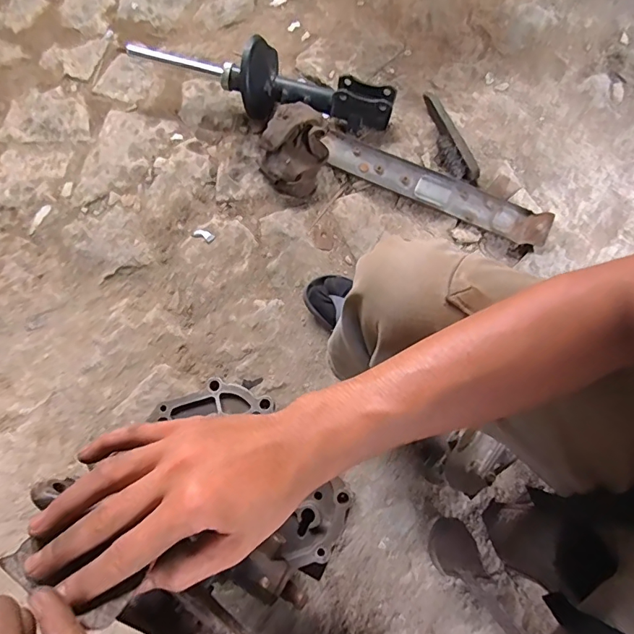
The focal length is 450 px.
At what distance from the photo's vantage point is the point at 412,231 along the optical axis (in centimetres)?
92.7

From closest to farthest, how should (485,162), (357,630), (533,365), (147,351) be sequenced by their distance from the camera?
(533,365)
(357,630)
(147,351)
(485,162)

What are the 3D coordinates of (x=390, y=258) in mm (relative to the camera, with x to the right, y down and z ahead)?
(59, -48, 368)

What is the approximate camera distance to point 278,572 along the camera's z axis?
449mm

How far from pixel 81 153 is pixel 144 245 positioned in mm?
297

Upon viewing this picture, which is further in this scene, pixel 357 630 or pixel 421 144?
pixel 421 144

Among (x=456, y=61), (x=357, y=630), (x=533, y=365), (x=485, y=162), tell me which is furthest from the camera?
(x=456, y=61)

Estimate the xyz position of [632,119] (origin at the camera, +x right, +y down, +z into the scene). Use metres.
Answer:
(0.704, -0.441, 1.021)

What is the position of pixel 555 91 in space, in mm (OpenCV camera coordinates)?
(549, -520, 1049)

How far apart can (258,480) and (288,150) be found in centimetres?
79.1

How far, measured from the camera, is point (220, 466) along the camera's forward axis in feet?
0.800

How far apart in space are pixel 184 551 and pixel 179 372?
640 millimetres

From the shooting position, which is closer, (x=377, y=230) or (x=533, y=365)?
(x=533, y=365)

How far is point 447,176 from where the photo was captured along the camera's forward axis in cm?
93.9

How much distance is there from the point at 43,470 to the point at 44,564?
2.296 feet

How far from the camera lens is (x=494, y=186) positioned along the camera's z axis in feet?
3.068

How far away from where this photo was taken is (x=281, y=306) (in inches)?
34.42

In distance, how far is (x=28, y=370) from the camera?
86.9 cm

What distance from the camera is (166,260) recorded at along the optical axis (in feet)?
3.032

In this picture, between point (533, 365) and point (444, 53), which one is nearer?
point (533, 365)

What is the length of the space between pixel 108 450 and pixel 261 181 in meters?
0.779

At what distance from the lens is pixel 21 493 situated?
79.5cm

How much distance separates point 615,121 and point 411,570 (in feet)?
3.370
